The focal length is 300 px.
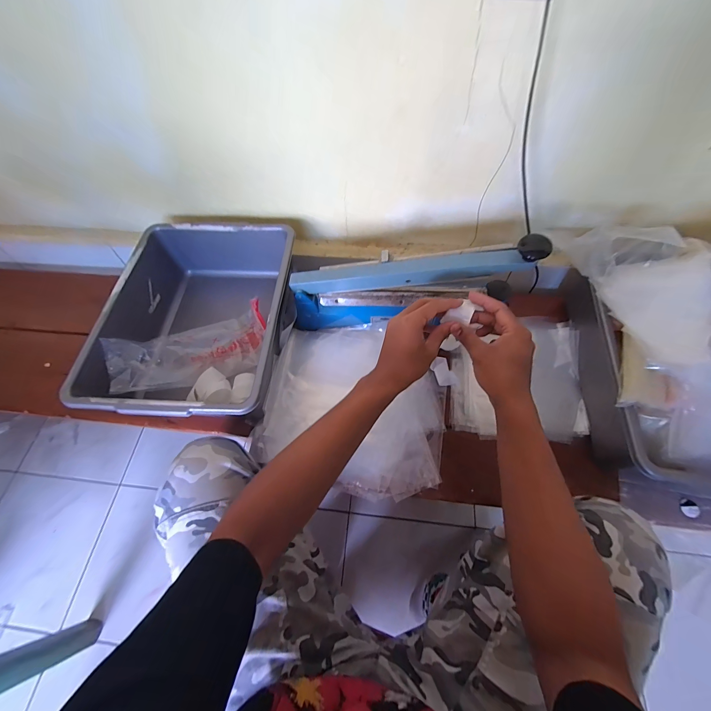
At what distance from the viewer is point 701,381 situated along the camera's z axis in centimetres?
37.4

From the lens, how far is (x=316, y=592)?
0.437m

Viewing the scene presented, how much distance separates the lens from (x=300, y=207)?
622 mm

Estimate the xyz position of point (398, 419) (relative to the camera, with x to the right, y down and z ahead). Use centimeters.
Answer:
(7.5, 11.2, 52.9)

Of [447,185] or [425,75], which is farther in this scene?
[447,185]

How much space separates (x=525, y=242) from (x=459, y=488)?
0.400 metres

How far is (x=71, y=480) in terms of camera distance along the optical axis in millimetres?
807

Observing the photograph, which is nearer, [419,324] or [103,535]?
[419,324]

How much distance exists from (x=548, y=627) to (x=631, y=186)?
0.641 metres

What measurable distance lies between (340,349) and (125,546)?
0.720 m

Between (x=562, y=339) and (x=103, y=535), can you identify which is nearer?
(x=562, y=339)

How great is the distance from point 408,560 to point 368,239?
2.353 ft

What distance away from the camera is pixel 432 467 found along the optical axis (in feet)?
1.623

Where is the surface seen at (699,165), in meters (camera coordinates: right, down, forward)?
(0.525, -0.289, 0.459)

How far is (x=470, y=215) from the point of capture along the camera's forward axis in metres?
0.577

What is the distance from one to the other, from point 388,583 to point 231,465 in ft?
1.648

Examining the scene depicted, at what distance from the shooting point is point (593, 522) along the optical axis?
0.351 m

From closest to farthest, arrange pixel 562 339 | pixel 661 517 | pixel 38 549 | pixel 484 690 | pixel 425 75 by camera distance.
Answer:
1. pixel 484 690
2. pixel 425 75
3. pixel 661 517
4. pixel 562 339
5. pixel 38 549

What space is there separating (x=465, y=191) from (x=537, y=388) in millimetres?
386

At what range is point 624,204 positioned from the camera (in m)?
0.519

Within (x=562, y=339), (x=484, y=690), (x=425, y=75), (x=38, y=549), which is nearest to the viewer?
(x=484, y=690)

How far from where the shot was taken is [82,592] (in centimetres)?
68.2

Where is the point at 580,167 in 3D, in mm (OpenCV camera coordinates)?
(372, -311, 498)
